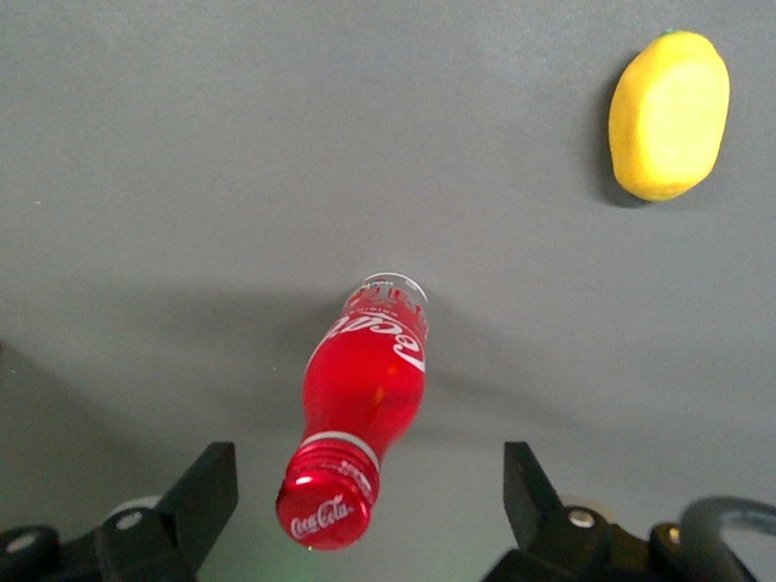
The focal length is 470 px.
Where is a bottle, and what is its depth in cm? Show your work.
Pixel: (365, 376)
Edge pixels: (303, 399), (409, 423)
Apparent span = √((409 − 303)² + (423 − 399)²) = 109 px
Actual span ≈ 4.0 cm
Depth = focal length × actual span / apparent span = 470 × 4.0 / 109 = 17.2 cm
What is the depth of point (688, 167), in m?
0.24
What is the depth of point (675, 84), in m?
0.23
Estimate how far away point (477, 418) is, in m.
0.33
